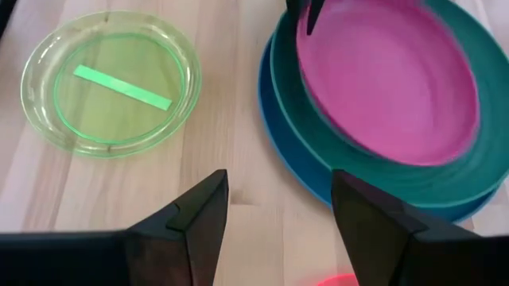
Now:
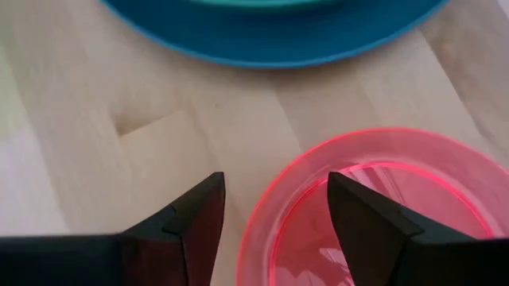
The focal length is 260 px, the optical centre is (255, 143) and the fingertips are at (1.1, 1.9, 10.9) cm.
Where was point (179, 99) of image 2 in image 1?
[276, 200]
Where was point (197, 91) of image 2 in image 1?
[289, 201]
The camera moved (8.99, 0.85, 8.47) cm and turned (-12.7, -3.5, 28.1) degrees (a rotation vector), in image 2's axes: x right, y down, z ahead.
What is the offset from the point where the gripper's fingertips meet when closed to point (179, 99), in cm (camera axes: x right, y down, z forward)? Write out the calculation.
In image 1: (276, 200)
Lens distortion: small
Corrected for the turn = (276, 200) rotated by (12.7, 3.5, -28.1) degrees = (301, 124)
Shift in x = 301 - 179 = 122 px
Pixels from centre = 301 - 255 = 46 px
Depth = (focal length * move right - pixels from centre * move ahead) / shift = (260 * 8.99 - 46 * 8.47) / 122 = (2337.4 - 389.62) / 122 = 1947.78 / 122 = 16.0 cm
Right of the camera = (x - centre x) * depth / focal length = (179 - 255) * 16.0 / 260 = -4.7 cm
Down from the camera = (y - centre y) * depth / focal length = (99 - 143) * 16.0 / 260 = -2.7 cm
From the fingertips = (right, down, depth) - fingertips = (-4.7, -2.7, 16.0) - (1.1, 1.9, 10.9) = (-5.8, -4.6, 5.1) cm
Would closing now pinch that exact spot? no
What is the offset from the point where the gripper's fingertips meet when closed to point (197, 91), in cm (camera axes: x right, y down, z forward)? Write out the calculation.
In image 1: (289, 201)
Lens distortion: small
Corrected for the turn = (289, 201) rotated by (12.7, 3.5, -28.1) degrees = (314, 119)
Shift in x = 314 - 197 = 117 px
Pixels from centre = 314 - 255 = 59 px
Depth = (focal length * move right - pixels from centre * move ahead) / shift = (260 * 8.99 - 59 * 8.47) / 117 = (2337.4 - 499.73) / 117 = 1837.67 / 117 = 15.7 cm
Right of the camera = (x - centre x) * depth / focal length = (197 - 255) * 15.7 / 260 = -3.5 cm
Down from the camera = (y - centre y) * depth / focal length = (91 - 143) * 15.7 / 260 = -3.1 cm
From the fingertips = (right, down, depth) - fingertips = (-3.5, -3.1, 15.7) - (1.1, 1.9, 10.9) = (-4.6, -5.0, 4.8) cm
Would closing now pinch that exact spot? no
